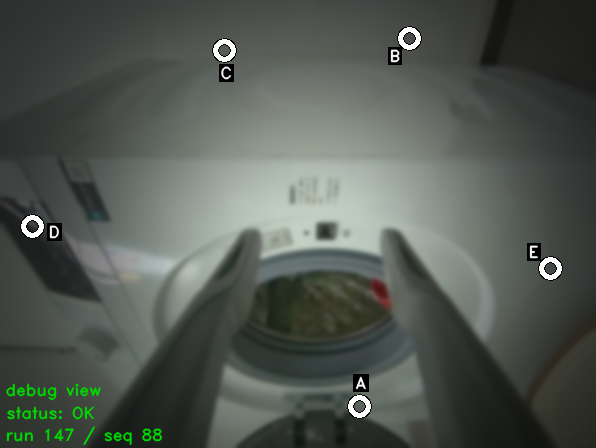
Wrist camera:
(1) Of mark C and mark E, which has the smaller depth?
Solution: mark E
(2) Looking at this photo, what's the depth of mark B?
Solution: 28.7 in
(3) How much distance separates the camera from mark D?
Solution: 13.1 in
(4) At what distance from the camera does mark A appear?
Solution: 23.8 in
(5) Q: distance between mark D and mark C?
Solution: 23.8 in
